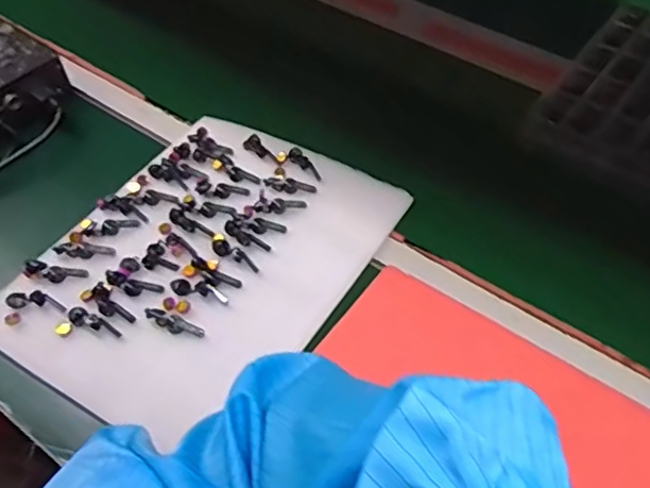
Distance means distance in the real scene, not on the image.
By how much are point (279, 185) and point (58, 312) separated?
238 millimetres

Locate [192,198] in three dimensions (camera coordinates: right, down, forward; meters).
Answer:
(-0.133, -0.046, 0.642)

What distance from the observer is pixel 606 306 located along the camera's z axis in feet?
2.192

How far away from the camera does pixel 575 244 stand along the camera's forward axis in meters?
0.669

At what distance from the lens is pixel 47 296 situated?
57.2 cm

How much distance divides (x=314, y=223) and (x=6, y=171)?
0.338m

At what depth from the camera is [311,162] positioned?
0.661m

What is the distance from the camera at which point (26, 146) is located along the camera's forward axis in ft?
2.261

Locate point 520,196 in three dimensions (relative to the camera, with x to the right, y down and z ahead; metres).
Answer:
(0.225, -0.055, 0.693)

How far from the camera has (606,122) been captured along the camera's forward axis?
64.2 cm

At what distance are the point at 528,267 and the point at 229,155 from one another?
1.177ft

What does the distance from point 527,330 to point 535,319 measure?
0.015 meters

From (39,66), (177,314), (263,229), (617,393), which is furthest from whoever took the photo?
(39,66)

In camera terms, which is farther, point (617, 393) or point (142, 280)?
point (142, 280)

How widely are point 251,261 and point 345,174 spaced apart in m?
0.141

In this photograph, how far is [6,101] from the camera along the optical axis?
2.314 feet

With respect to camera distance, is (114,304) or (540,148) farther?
(540,148)

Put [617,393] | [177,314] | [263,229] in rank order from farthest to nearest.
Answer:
[263,229] → [177,314] → [617,393]

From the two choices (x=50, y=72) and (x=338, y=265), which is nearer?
(x=338, y=265)

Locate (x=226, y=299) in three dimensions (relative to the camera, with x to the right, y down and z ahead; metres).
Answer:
(-0.087, 0.050, 0.566)

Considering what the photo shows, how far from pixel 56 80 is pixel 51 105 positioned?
5.4 cm

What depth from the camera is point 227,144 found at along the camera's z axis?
2.250 ft

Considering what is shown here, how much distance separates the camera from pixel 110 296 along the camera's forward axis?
0.572m
